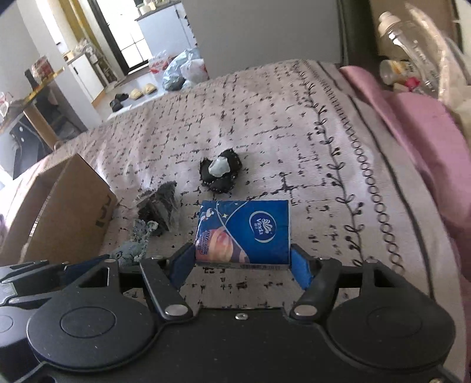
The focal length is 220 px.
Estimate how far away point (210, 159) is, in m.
0.30
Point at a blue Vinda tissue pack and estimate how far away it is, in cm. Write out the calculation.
Position in the image: (247, 234)
Edge pixels: (196, 234), (290, 234)
Apparent size = 290 - 196 = 94 px
True size ~ 6.2 cm
Depth = focal length * true size / apparent size = 220 * 6.2 / 94 = 14.5 cm
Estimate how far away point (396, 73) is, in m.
0.33
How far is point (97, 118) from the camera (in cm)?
160.8
